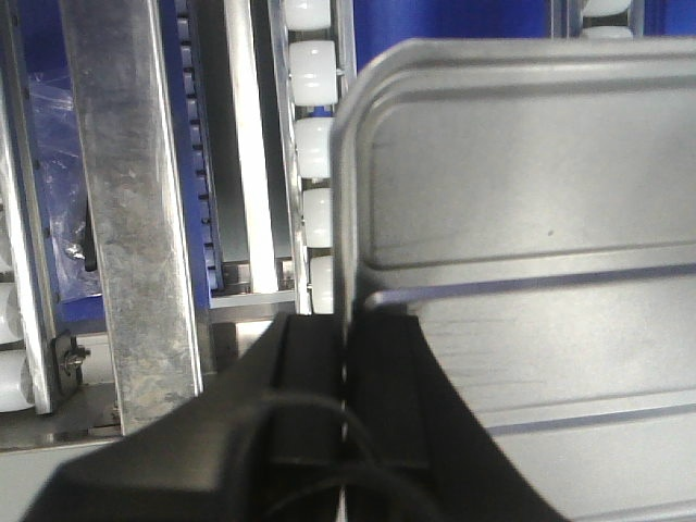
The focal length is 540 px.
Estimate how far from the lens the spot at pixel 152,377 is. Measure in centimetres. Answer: 24.1 centimetres
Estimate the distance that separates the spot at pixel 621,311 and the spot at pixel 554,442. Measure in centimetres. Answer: 3.8 centimetres
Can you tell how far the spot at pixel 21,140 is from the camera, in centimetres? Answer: 27.4 centimetres
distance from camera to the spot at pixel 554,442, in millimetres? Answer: 140 millimetres
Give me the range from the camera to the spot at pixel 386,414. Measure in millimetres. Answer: 77 millimetres
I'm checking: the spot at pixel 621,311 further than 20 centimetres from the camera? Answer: No
